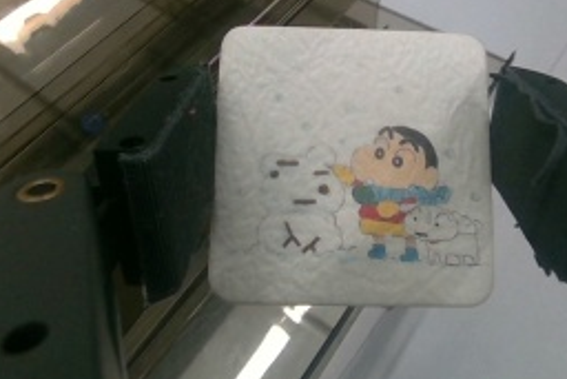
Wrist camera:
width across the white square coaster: 5.2 centimeters.
